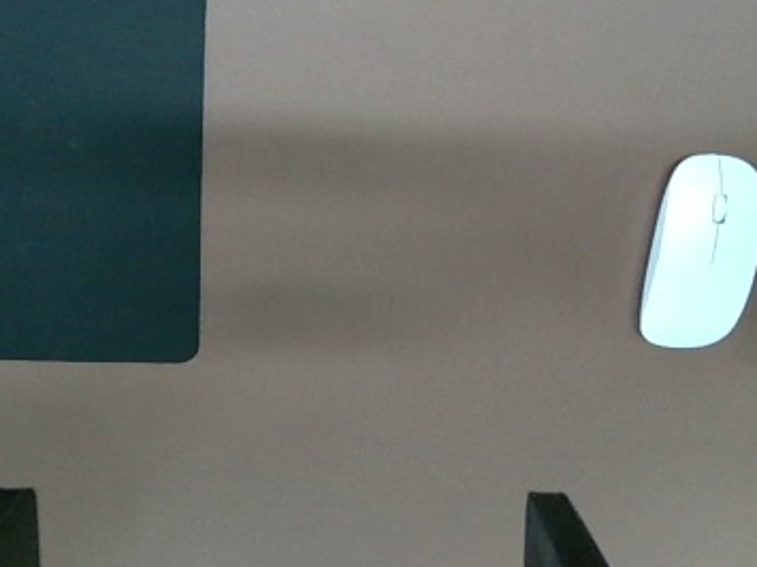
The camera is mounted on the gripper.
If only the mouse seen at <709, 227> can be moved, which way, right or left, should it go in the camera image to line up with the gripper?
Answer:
left
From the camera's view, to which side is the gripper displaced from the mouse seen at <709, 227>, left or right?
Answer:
left
